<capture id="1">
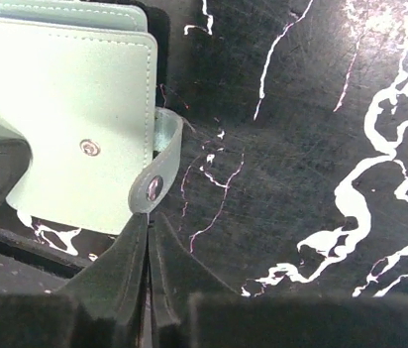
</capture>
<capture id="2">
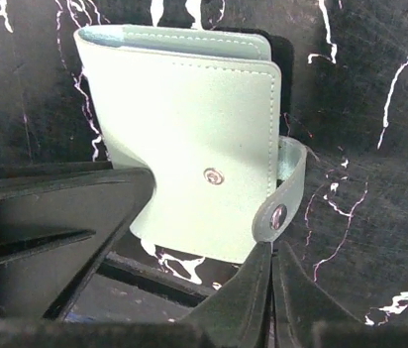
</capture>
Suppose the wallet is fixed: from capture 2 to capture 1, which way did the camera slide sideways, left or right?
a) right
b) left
a
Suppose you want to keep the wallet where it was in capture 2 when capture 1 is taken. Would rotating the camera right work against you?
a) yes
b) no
a
